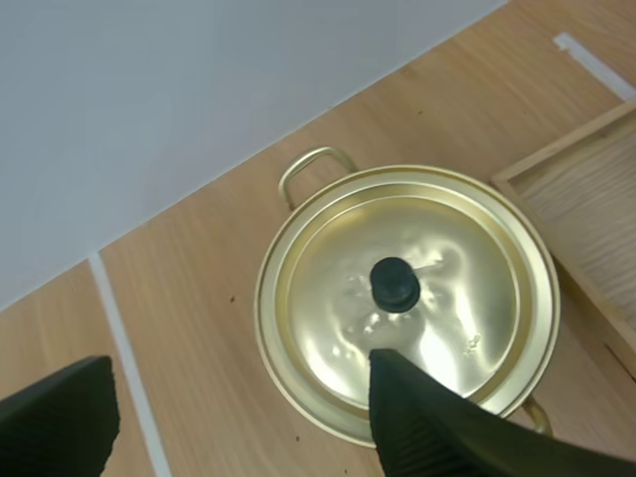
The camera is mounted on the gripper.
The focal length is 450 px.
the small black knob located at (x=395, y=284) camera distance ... 231 millimetres
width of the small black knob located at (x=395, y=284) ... 25 millimetres
